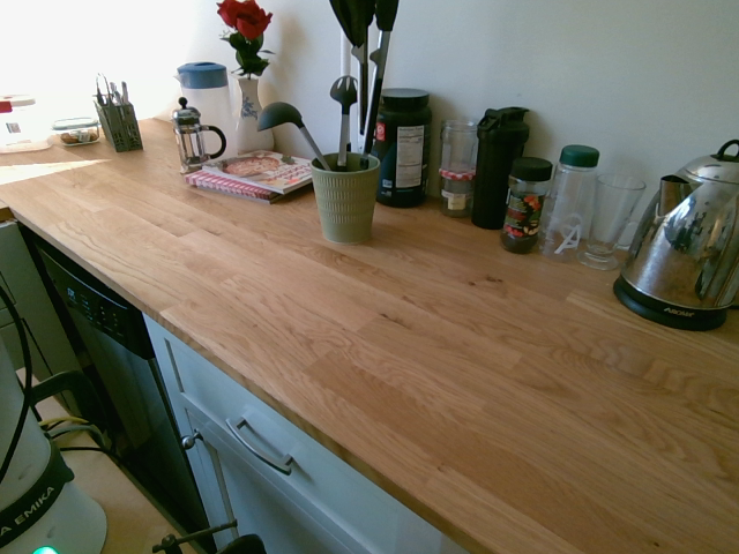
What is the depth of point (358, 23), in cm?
68.0
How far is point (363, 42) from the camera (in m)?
0.714
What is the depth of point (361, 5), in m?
0.667
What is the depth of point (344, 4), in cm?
66.4
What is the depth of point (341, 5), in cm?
66.8
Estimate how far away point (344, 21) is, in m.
0.688
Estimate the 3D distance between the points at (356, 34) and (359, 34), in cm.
0.5
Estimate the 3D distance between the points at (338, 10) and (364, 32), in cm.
5.0
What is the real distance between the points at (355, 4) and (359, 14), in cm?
2.0
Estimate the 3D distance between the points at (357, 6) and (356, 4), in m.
0.005
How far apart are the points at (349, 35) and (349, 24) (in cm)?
1.8
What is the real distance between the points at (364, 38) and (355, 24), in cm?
3.3
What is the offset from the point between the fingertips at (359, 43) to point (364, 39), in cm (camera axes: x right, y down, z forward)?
0.7, -0.2, -0.7
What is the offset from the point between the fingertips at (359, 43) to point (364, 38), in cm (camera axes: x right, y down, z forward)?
0.7, -0.3, -0.9
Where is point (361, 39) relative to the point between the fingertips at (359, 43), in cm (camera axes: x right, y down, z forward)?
0.4, 0.2, -1.4
